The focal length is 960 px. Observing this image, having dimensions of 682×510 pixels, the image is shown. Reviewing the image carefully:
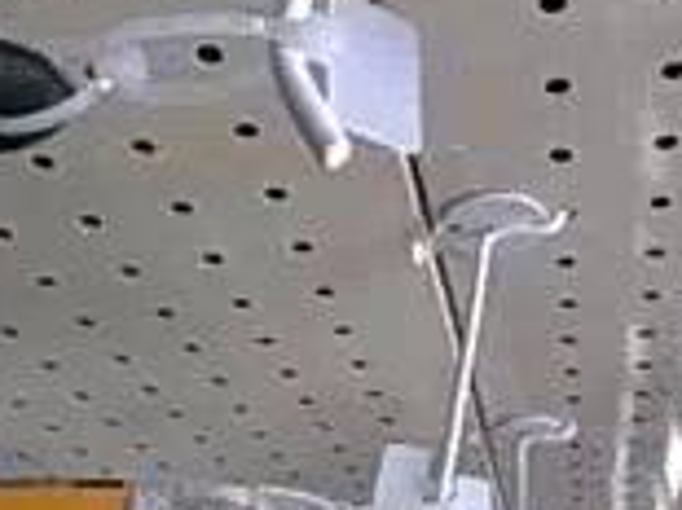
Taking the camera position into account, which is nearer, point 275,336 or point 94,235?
point 94,235

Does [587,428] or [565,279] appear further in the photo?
[587,428]

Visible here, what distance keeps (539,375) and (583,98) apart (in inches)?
7.11

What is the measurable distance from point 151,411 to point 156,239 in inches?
6.47

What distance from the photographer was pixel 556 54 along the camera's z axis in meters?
0.248

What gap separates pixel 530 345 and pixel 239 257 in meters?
0.128

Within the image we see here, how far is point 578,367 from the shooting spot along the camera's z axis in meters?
0.403

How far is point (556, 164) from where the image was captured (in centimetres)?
28.9

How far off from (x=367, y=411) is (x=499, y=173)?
19.1 centimetres

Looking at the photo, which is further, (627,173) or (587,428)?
(587,428)

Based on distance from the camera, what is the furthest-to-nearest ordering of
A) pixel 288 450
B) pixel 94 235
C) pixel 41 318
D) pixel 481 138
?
pixel 288 450, pixel 41 318, pixel 94 235, pixel 481 138

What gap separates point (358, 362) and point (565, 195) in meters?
0.144

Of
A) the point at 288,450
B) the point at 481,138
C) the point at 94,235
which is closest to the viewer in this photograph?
the point at 481,138

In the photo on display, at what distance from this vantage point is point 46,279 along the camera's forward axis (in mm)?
367

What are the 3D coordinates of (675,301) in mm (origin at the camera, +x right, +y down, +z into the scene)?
(128, 18, 359)

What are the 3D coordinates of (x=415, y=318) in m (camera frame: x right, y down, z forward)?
(0.030, 0.025, 0.378)

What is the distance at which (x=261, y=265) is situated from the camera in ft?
1.141

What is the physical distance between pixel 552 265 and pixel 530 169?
0.059 metres

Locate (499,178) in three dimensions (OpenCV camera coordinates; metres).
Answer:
(0.050, -0.024, 0.295)

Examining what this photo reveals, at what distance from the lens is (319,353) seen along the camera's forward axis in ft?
1.331

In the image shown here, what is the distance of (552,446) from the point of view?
18.91 inches

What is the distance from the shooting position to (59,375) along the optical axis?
0.441m

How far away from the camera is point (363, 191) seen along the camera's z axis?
1.005ft
